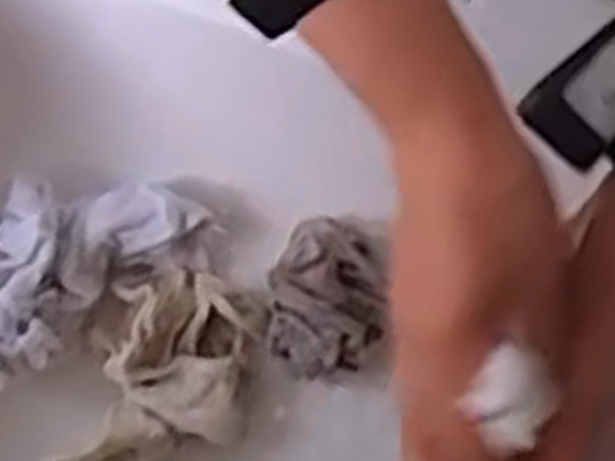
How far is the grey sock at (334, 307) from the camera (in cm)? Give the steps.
Edges: (325, 216), (325, 379)
Physical span: about 7.8 cm
Span in pixels = 379 - 216 = 163 px
Focal length: about 1280 px
Depth = focal length * physical span / span in pixels = 1280 * 7.8 / 163 = 61.3 cm
